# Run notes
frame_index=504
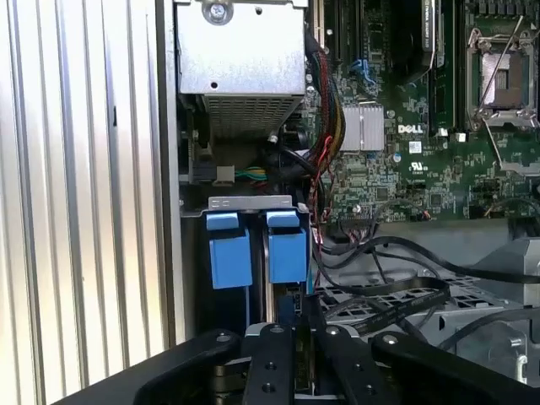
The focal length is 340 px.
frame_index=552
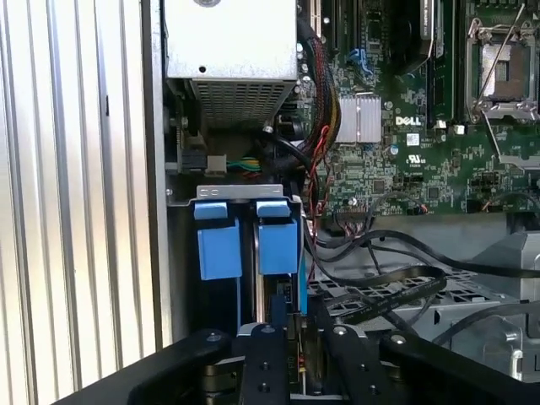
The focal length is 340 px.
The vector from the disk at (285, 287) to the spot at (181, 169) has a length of 3.4 inches.
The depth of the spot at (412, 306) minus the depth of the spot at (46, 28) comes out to -1.6 inches.
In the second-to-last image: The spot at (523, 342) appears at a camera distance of 7.8 inches.
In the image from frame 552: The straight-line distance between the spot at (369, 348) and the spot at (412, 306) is 7.0 inches.
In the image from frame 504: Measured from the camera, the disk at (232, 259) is 6.9 inches away.
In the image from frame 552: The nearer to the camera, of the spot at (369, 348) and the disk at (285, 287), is the spot at (369, 348).
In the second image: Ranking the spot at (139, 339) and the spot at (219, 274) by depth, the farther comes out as the spot at (139, 339).
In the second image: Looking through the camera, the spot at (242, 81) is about 6.3 inches away.
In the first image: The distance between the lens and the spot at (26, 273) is 12.0 inches.
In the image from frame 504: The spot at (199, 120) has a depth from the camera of 7.7 inches.
